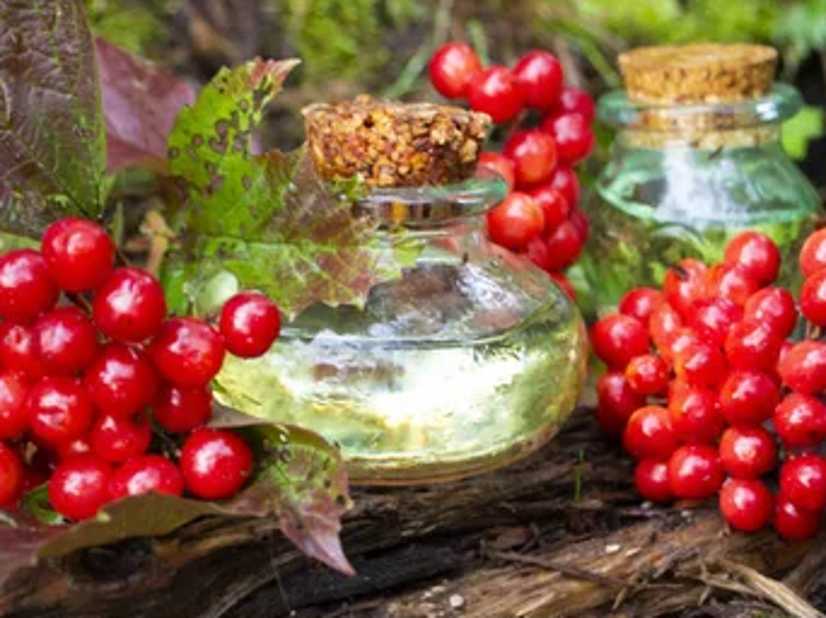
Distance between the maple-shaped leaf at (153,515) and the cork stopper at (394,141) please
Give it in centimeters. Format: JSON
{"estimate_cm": 6.5}

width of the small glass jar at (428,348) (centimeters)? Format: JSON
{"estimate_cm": 4.6}

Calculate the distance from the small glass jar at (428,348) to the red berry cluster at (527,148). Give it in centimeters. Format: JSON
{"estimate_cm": 4.5}

